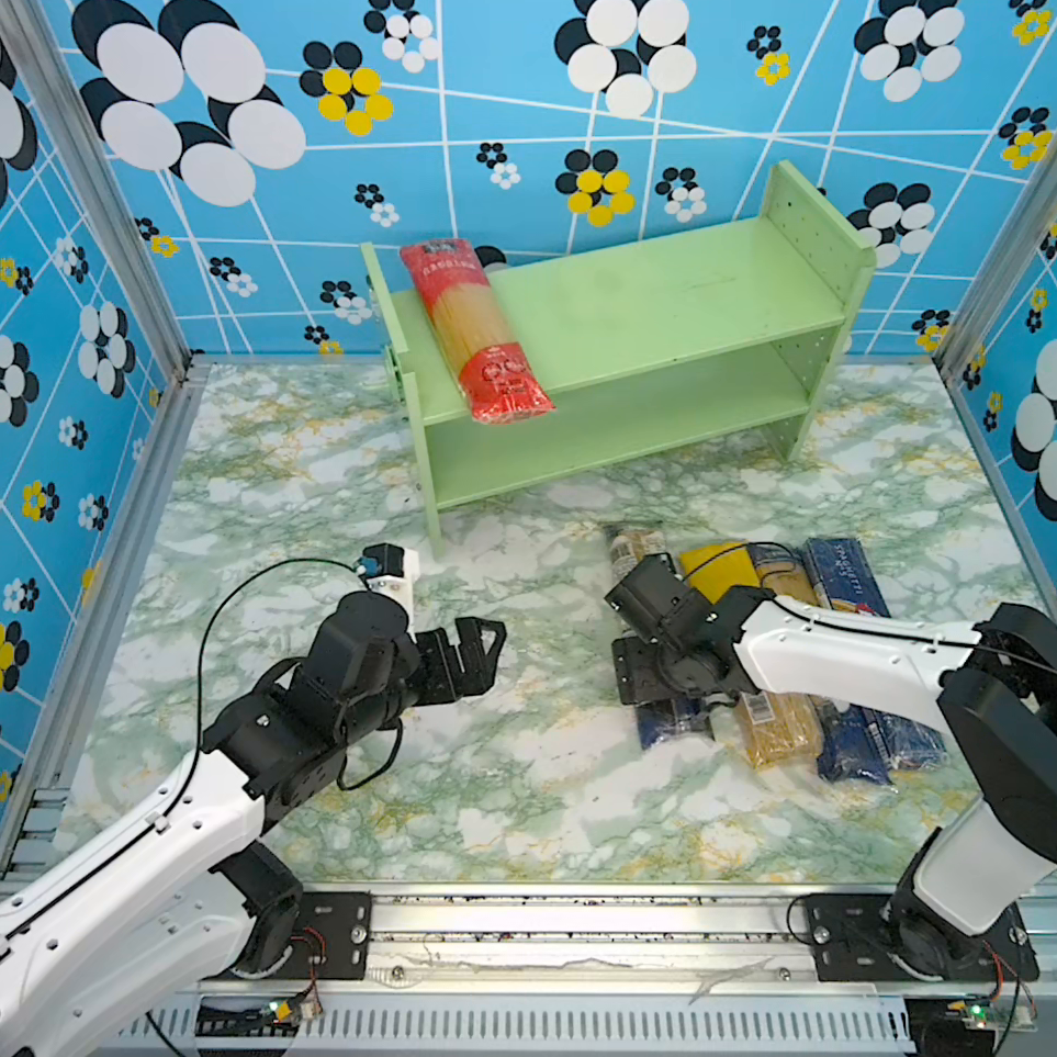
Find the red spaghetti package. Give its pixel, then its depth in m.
(501, 381), 0.764 m
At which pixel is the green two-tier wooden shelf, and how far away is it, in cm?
(703, 337), 87.3 cm
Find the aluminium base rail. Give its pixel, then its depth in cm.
(321, 974), 73.0 cm
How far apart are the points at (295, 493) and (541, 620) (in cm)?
37.3
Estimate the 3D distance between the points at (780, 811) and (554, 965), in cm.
26.9
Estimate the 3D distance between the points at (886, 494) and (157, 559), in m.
0.946
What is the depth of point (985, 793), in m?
0.484
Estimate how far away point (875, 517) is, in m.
1.045
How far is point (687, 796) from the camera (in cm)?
83.3
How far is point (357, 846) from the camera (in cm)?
80.5
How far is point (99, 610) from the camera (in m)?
1.022
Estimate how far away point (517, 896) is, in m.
0.786
